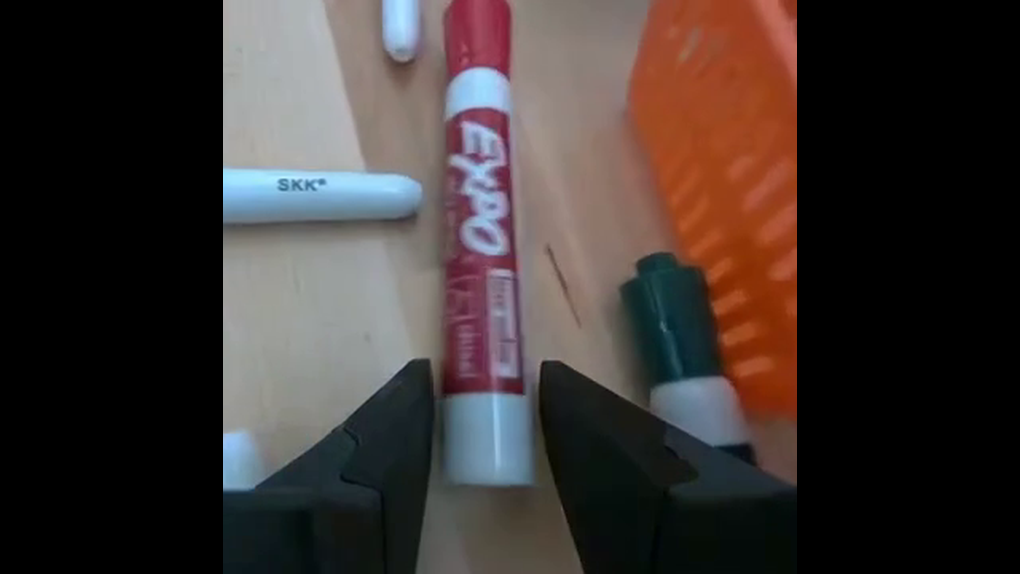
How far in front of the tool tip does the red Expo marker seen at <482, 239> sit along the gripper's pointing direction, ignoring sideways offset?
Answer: 0.6 centimeters along the approach axis.
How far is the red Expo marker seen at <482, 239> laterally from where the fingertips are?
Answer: 0.1 centimeters left, more or less.
